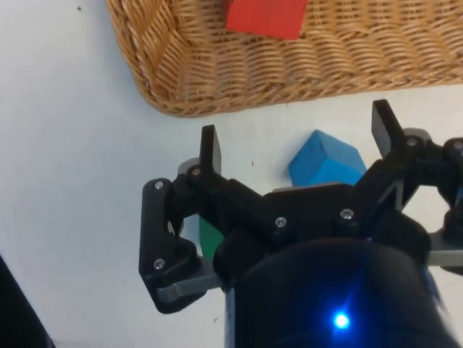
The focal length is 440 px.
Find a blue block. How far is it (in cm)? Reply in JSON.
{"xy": [325, 160], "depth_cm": 37.7}
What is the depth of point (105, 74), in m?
0.373
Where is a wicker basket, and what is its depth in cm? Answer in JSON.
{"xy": [216, 73], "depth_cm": 34.3}
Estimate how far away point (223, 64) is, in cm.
34.6
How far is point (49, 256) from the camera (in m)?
0.496
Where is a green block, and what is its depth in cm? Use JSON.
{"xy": [209, 236], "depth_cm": 43.0}
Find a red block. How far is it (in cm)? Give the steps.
Position in the image: (265, 17)
Endpoints: (226, 19), (303, 19)
Apparent span = 303 − 226 = 77 px
True span ≈ 5.0 cm
Depth = focal length × true span ÷ apparent span = 440 × 5.0 ÷ 77 = 28.6 cm
